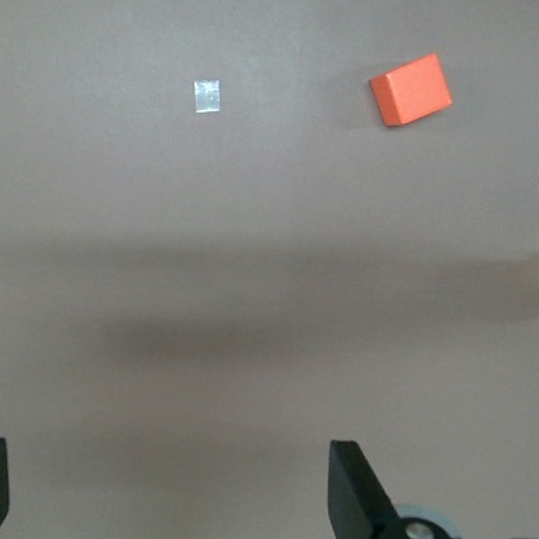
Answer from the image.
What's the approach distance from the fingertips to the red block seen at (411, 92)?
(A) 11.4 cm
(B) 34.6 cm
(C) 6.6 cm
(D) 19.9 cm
B
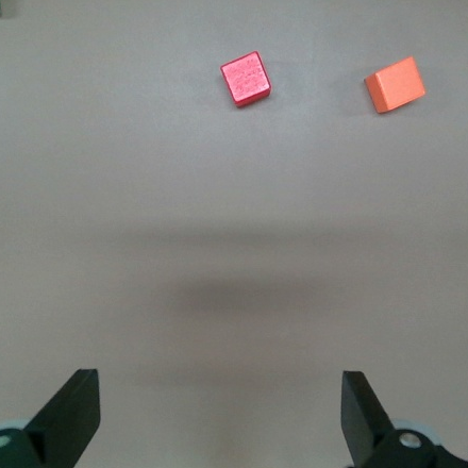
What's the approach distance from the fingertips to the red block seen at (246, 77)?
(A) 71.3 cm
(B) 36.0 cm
B
